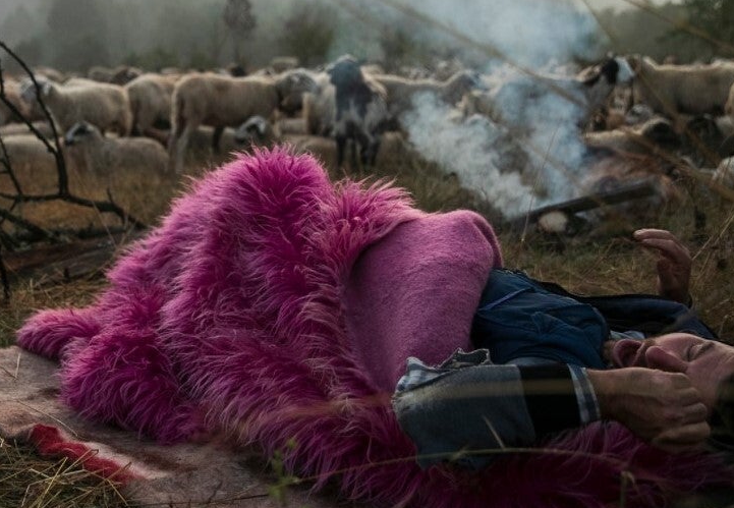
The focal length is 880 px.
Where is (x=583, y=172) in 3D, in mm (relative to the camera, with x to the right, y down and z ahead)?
(1390, -528, 5822)

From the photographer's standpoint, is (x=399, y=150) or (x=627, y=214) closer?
(x=627, y=214)

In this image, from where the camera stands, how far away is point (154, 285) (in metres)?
3.14

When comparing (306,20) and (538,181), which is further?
(306,20)

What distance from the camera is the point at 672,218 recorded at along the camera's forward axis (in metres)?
4.90

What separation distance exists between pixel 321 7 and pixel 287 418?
609 inches

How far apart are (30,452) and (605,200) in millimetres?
3431

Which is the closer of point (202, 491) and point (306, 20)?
point (202, 491)

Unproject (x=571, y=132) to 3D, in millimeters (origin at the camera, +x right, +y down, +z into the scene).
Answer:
(1487, -889, 6589)

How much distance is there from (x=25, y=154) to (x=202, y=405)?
381 inches

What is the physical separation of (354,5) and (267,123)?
32.1ft

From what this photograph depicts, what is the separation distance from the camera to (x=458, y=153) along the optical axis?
7.30 metres

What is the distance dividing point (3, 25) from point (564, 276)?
16.3 meters

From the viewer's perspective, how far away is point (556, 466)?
83.1 inches

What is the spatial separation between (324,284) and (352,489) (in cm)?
60

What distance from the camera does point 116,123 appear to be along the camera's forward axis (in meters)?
13.6

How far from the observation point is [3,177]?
8738 mm

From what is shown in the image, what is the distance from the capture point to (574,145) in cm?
627

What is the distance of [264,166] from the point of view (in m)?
2.88

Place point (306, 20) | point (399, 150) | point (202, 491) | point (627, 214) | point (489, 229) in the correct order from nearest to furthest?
point (202, 491), point (489, 229), point (627, 214), point (399, 150), point (306, 20)

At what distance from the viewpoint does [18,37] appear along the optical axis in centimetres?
1808

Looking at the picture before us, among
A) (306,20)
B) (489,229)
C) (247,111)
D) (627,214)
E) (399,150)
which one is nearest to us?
(489,229)

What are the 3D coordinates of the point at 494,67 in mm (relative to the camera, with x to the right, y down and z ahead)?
(1911, -2826, 13507)
